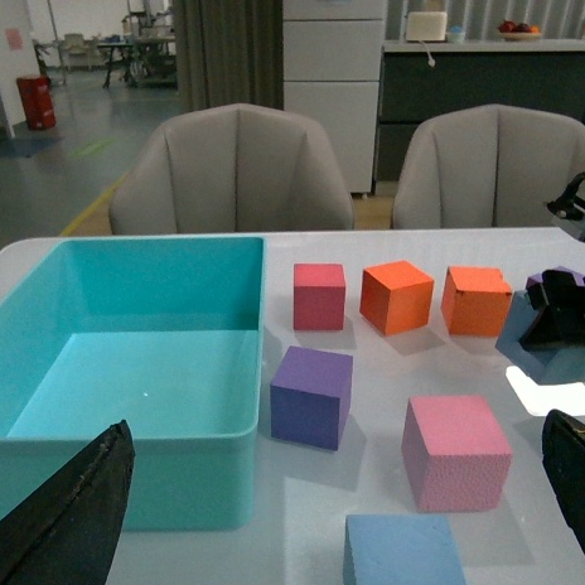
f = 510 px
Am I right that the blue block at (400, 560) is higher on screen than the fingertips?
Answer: no
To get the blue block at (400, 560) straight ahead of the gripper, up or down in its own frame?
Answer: down
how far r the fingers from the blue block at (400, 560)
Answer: 21.7 cm
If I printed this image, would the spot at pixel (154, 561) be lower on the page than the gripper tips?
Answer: yes
